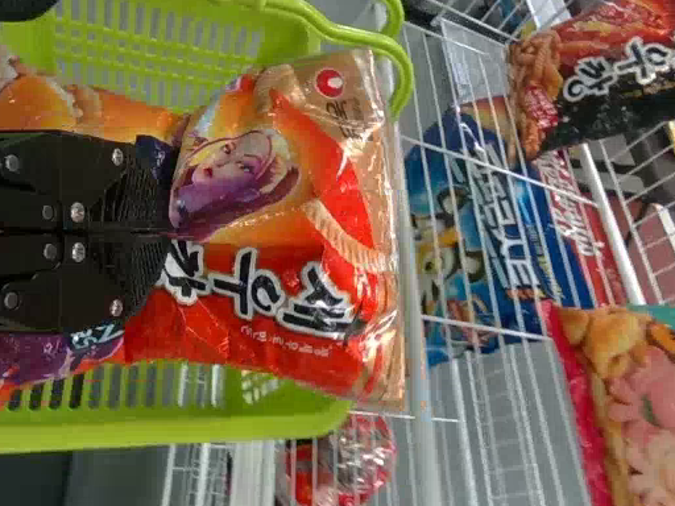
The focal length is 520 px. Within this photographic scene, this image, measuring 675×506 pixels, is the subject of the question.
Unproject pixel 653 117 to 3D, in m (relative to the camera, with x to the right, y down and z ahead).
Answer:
(0.280, -0.120, 0.449)

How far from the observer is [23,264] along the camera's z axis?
113 millimetres

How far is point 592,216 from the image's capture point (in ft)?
1.707

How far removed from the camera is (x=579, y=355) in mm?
376

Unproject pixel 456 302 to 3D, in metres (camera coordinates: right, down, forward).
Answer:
(0.120, 0.049, 0.524)

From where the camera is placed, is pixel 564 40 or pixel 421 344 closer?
pixel 421 344

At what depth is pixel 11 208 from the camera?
4.21 inches

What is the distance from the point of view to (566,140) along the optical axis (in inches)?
19.17

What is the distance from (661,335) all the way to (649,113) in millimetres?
219

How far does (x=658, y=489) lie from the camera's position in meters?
0.316

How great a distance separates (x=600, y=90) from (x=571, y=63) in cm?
4.3

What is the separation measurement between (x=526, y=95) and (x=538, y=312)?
0.214m

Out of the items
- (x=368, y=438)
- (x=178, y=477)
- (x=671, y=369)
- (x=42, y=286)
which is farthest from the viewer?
(x=178, y=477)

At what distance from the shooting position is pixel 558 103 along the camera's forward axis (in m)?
0.486

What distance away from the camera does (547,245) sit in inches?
19.78

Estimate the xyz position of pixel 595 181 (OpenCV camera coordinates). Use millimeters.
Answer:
(269, -75, 536)

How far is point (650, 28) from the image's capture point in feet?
1.465

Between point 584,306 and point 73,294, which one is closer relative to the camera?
point 73,294

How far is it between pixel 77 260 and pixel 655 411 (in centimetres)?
34.1

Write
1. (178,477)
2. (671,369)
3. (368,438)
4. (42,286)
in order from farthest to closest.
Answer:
(178,477), (368,438), (671,369), (42,286)

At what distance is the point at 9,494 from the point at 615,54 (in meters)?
0.845

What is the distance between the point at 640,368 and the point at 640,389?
1.3 centimetres
